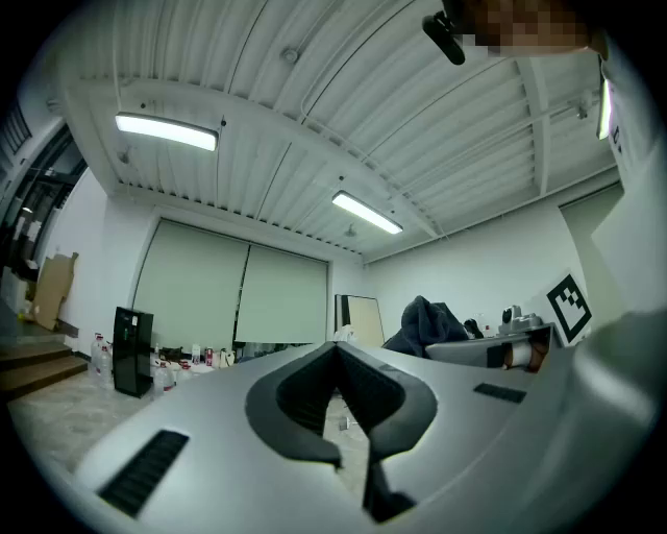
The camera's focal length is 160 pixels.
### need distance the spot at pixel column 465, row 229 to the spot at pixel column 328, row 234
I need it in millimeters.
2676 millimeters or so.

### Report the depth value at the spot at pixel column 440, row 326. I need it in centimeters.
14.9 centimeters, roughly.

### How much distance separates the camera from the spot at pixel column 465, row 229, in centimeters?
237.1 centimeters from the camera.

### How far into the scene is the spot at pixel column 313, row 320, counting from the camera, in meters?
It's about 3.247 meters away.

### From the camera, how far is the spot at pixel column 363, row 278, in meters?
It's 4.145 meters away.

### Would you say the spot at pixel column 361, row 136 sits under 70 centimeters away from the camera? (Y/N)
N.

